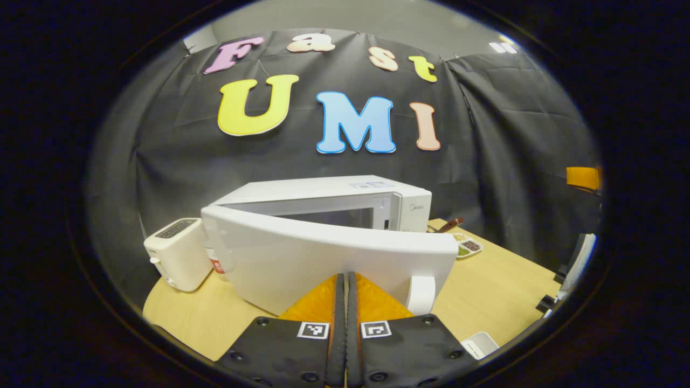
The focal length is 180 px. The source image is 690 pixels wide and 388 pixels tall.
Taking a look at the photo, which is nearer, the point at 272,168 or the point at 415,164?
the point at 272,168

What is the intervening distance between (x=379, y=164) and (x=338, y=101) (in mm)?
371

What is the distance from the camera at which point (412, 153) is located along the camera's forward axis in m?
0.780

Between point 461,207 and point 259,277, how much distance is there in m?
1.095

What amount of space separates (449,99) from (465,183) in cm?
65.9

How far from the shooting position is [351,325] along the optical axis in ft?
0.229

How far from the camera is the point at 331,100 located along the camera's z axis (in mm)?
632

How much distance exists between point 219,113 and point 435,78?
1302 mm

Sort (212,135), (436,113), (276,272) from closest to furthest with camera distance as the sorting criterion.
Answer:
(276,272) < (212,135) < (436,113)

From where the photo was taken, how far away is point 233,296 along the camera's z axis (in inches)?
11.98

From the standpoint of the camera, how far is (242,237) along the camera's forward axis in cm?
18.2

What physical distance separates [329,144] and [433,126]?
2.026 feet

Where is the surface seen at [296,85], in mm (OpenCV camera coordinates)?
(-207, -549, 577)

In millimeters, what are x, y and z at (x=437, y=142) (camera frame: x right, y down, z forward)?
(520, -346, 816)

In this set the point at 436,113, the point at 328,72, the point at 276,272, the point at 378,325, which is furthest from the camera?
the point at 436,113

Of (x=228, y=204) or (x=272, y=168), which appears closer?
(x=228, y=204)

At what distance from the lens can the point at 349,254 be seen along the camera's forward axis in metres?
0.145

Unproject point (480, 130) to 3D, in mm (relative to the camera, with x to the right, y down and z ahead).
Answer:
(923, -517, 811)

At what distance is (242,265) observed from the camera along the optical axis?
0.667ft

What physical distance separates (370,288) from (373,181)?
0.357 metres

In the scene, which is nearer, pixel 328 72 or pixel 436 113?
pixel 328 72

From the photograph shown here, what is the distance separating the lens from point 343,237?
14.8 cm

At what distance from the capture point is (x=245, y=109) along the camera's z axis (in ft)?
1.742
